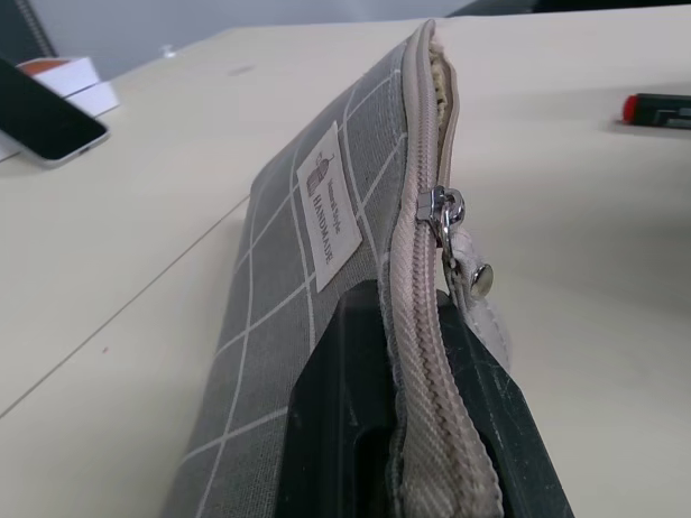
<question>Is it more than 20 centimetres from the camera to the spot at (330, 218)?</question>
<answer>no</answer>
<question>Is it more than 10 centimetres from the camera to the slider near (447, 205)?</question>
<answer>no</answer>
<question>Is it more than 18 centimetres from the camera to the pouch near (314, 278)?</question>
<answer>no</answer>
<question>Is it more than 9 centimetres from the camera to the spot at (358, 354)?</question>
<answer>no</answer>
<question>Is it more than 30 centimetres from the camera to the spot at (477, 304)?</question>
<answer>no</answer>
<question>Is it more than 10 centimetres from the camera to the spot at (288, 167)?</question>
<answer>yes</answer>
